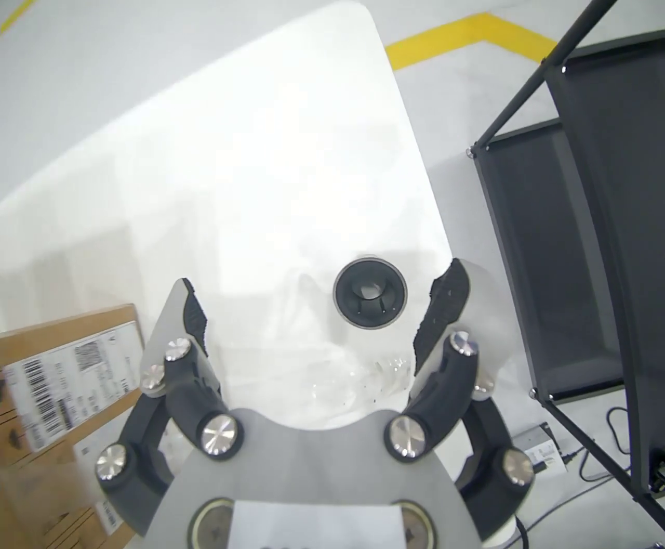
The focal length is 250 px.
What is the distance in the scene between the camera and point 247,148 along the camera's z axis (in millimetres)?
252

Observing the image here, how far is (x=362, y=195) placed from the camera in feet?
0.766

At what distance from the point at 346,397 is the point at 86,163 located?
42.6cm

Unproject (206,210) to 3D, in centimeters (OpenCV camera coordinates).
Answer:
(-13.1, -6.0, 26.7)

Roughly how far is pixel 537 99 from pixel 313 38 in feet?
3.086

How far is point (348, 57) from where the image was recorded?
0.741ft

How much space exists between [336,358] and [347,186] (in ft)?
0.561

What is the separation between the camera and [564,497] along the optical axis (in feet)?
2.336

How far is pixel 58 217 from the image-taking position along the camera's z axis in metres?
0.311

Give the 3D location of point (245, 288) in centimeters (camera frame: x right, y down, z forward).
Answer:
(-8.7, 2.5, 26.5)

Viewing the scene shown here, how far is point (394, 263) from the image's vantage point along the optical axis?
0.762ft

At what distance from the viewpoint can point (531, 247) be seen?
2.382ft

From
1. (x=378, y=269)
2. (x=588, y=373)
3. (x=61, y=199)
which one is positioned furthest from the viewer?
(x=588, y=373)

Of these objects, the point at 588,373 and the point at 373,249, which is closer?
the point at 373,249

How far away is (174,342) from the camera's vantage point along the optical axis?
0.264 ft

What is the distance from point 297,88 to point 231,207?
13.6cm

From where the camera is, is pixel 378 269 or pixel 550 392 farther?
pixel 550 392

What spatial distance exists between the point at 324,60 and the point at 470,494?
12.34 inches

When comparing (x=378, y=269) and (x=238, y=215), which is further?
(x=238, y=215)

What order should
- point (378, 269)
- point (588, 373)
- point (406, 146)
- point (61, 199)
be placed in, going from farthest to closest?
1. point (588, 373)
2. point (61, 199)
3. point (406, 146)
4. point (378, 269)

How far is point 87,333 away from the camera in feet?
0.753

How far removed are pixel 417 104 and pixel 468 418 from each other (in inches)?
39.91

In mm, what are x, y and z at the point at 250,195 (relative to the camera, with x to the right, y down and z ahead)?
(-79, -72, 256)
